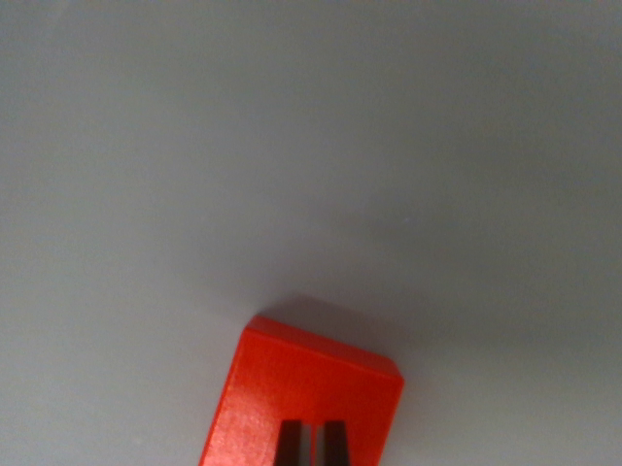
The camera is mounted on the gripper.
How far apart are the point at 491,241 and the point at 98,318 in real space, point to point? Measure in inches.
The straight-line distance between the point at 491,241 and the point at 98,318 is 4.6 in.
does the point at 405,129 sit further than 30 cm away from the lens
no
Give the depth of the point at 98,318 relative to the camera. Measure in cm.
The range from the camera to the point at 98,318 is 17.5 cm.
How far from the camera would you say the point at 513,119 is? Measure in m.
In this image, the depth of the point at 513,119 is roughly 0.172 m.
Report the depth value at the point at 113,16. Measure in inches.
The camera sees the point at 113,16 at a depth of 6.8 in.
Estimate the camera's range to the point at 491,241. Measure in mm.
Looking through the camera, the point at 491,241 is about 173 mm away.
